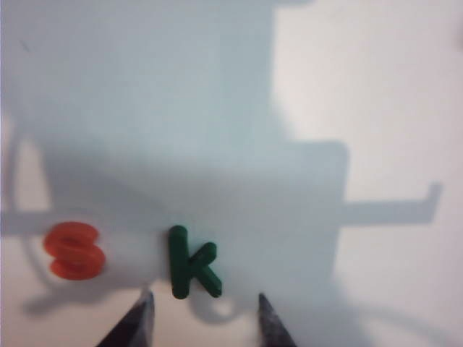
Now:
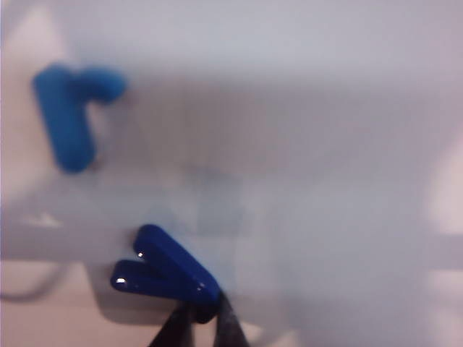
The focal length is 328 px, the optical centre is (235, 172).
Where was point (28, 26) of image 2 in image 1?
out of view
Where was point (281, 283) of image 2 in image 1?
out of view
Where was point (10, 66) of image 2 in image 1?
out of view
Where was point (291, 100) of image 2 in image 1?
out of view
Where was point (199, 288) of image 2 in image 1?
moved
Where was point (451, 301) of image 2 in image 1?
out of view
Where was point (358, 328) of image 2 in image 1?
out of view
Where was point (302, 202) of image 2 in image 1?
out of view
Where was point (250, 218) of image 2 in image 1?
out of view
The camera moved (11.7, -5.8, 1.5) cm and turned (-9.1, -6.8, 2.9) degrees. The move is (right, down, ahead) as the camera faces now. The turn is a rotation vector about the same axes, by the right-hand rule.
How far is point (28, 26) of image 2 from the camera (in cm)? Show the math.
Same point in image 1: out of view, so can't triangulate
Depth ≈ 6.1 cm
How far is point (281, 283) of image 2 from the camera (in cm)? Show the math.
Same point in image 1: out of view, so can't triangulate
Depth ≈ 9.6 cm
